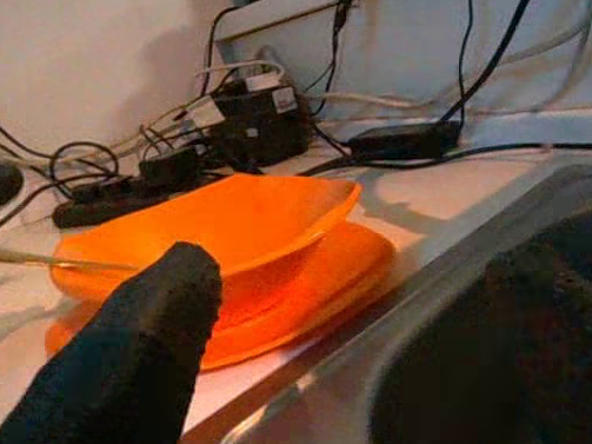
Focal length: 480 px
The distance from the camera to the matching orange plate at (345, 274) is 302mm.
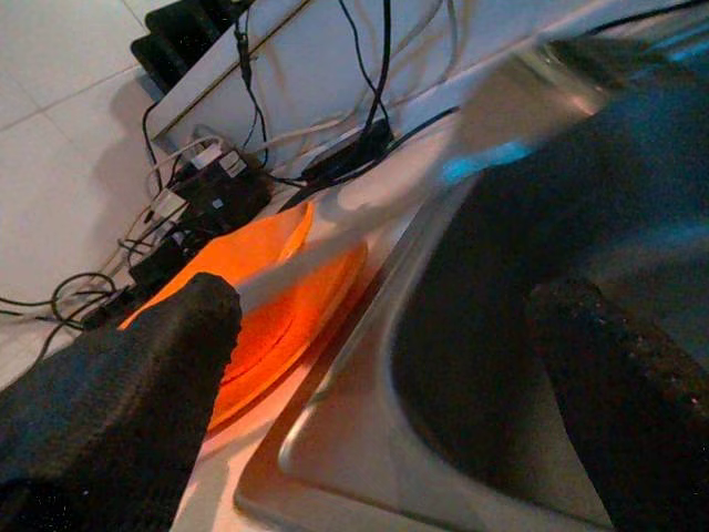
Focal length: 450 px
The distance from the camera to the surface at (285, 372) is 278mm.
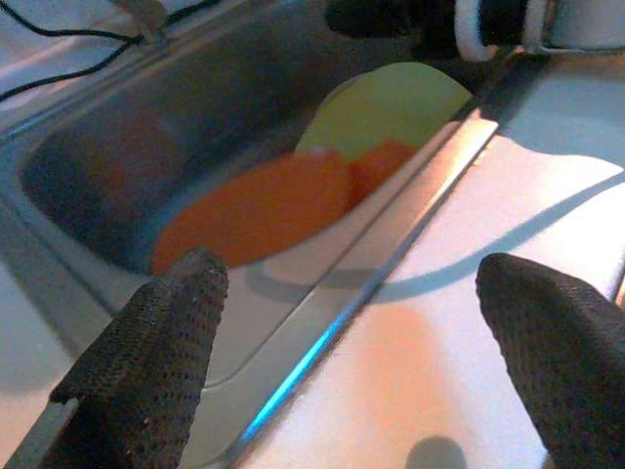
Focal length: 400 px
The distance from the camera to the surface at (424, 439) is 122mm.
